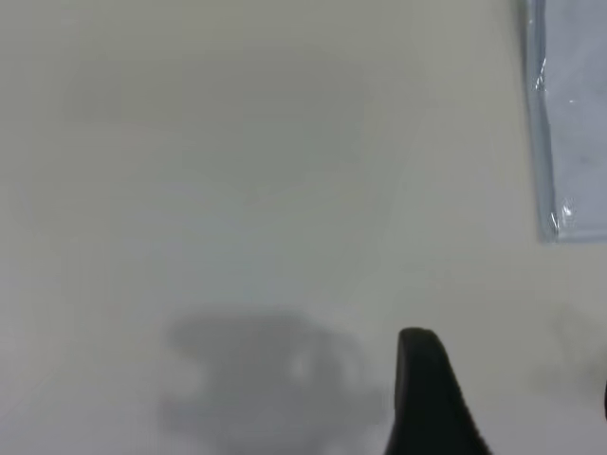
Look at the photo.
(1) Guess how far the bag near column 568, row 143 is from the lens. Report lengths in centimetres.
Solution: 47.0
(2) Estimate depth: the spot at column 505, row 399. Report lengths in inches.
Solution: 17.3
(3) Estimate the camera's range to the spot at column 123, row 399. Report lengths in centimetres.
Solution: 42.1
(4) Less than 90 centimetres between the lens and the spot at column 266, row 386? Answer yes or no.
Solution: yes
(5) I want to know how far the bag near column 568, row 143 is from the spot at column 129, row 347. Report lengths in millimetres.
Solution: 375
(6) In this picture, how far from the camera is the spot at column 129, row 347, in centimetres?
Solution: 42.6
